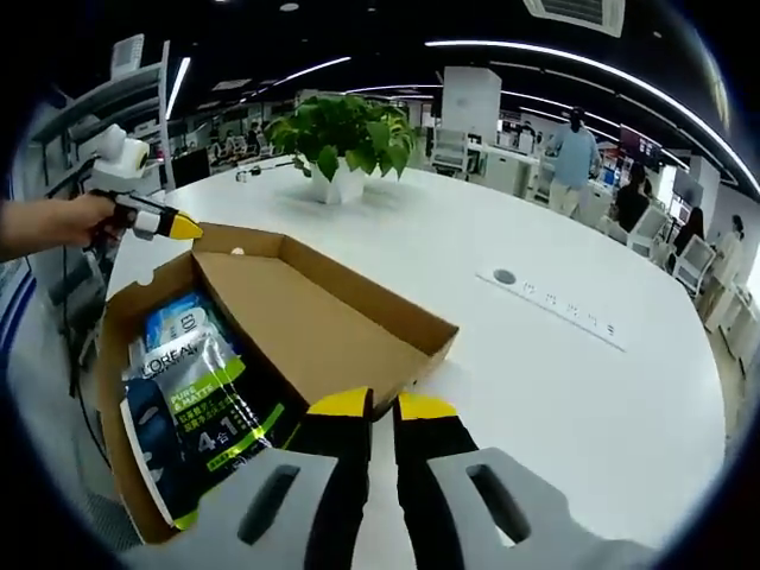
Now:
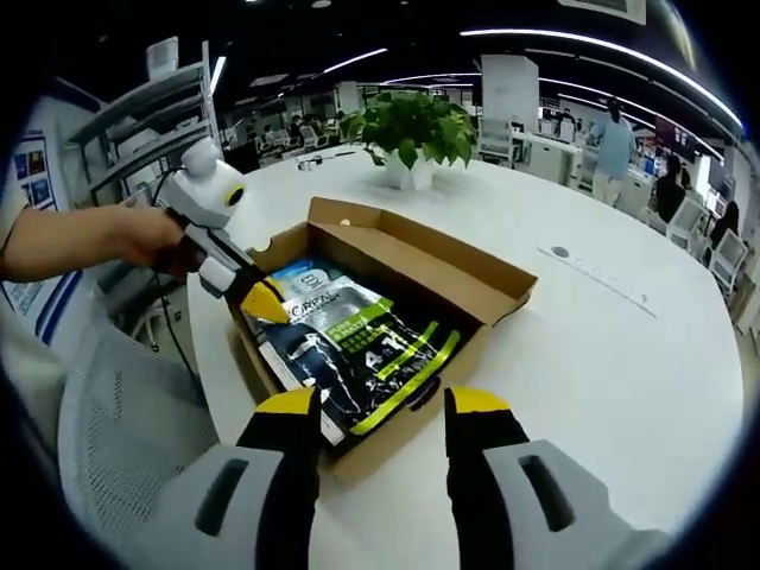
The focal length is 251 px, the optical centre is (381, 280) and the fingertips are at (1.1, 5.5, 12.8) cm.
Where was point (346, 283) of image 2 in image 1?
[211, 333]
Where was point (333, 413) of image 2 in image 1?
[166, 499]
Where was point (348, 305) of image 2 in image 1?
[201, 365]
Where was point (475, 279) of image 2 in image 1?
[379, 328]
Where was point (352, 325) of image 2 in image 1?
[195, 393]
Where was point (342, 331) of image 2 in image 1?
[183, 401]
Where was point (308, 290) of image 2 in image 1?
[180, 335]
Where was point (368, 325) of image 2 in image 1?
[211, 396]
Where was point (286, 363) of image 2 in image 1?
[135, 429]
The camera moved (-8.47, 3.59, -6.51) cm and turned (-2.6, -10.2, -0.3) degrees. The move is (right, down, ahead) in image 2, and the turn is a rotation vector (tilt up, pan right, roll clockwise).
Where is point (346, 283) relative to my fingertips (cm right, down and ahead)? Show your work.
In image 1: (211, 333)
Lens distortion: too large to triangulate
Estimated depth ≈ 28.6 cm
Right of the camera = (x − centre x) × depth ÷ focal length = (346 − 381) × 28.6 ÷ 251 = -4.0 cm
Down from the camera = (y − centre y) × depth ÷ focal length = (283 − 280) × 28.6 ÷ 251 = 0.3 cm
From the fingertips = (right, down, depth) − fingertips = (-4.0, 0.3, 28.6) − (1.1, 5.5, 12.8) = (-5.1, -5.2, 15.8) cm
Between the fingers? no
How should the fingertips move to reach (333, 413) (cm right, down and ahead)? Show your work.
In image 1: (166, 499)
Lens distortion: too large to triangulate
Estimated depth ≈ 15.5 cm
Right of the camera ≈ -3.4 cm
Down from the camera ≈ 9.3 cm
From the fingertips = (right, down, depth) − fingertips = (-3.4, 9.3, 15.5) − (1.1, 5.5, 12.8) = (-4.5, 3.8, 2.7) cm
Between the fingers? no
